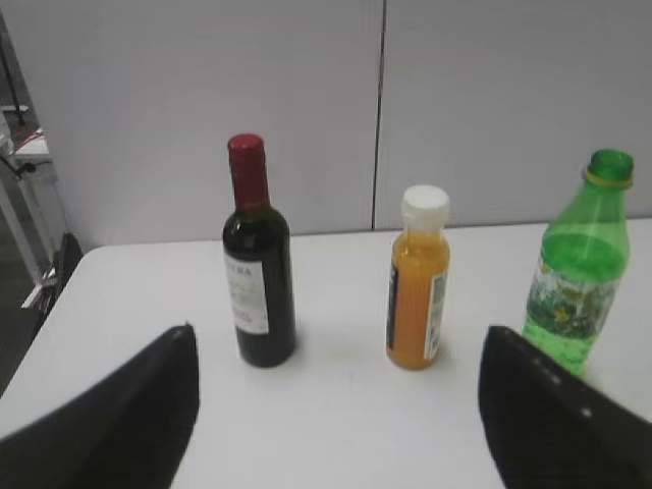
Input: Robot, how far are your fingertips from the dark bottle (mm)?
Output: 316 mm
